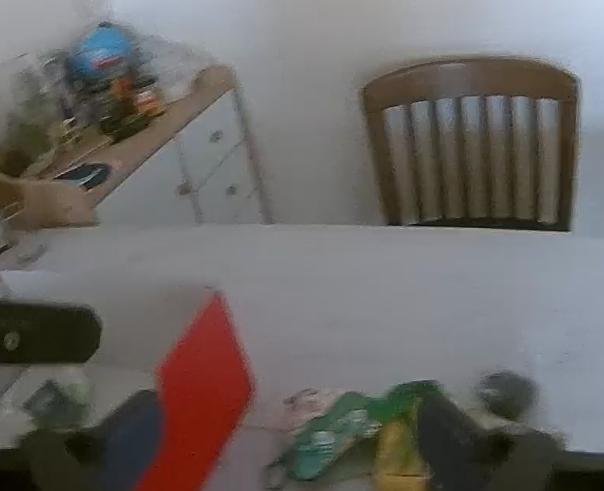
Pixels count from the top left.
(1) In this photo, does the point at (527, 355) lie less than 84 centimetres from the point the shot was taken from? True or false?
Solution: true
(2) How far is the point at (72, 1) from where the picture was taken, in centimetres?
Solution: 122.9 centimetres
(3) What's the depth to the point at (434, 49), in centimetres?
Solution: 114.1 centimetres
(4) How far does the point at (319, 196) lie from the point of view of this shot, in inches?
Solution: 55.5 inches
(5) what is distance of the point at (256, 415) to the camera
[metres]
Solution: 0.450 metres
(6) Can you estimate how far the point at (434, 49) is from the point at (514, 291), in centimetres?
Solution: 77.7 centimetres
